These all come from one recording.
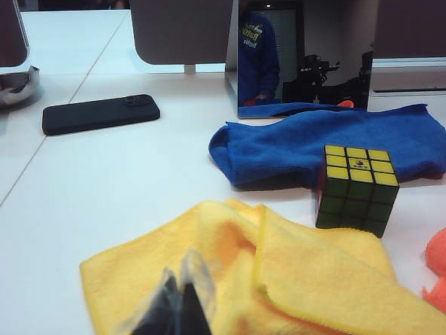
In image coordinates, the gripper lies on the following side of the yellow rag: left.
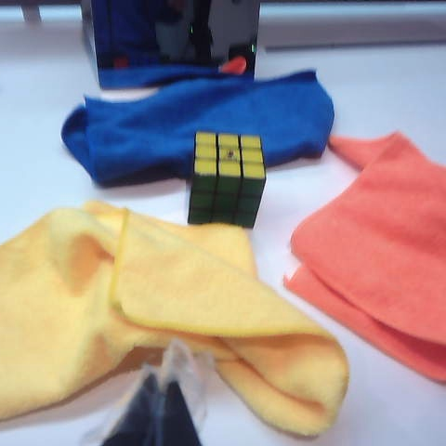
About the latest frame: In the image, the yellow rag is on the left.
